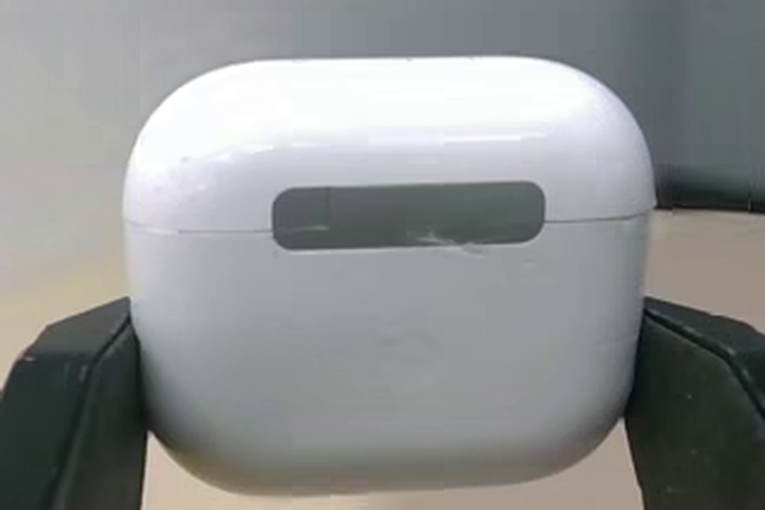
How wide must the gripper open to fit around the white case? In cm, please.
4.8

